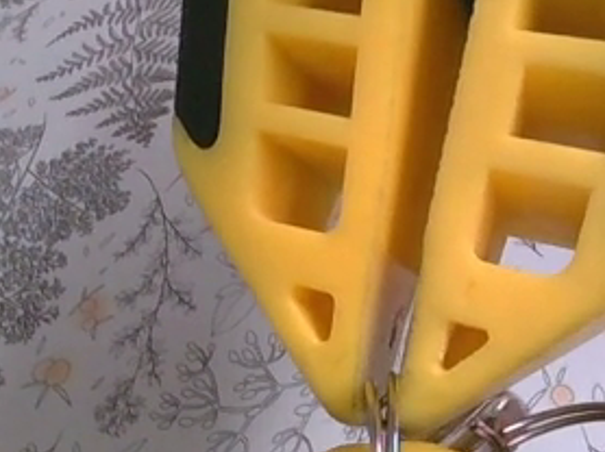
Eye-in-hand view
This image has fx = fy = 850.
From the viewpoint, the spot at pixel 55,337 is farther than the spot at pixel 323,216 by approximately 24 centimetres.
The estimated depth of the spot at pixel 1,320 from the camera is 35 centimetres.
The depth of the spot at pixel 516,340 is 9 centimetres.
The distance separating the spot at pixel 323,216 and the spot at pixel 516,340 is roughly 3 centimetres.
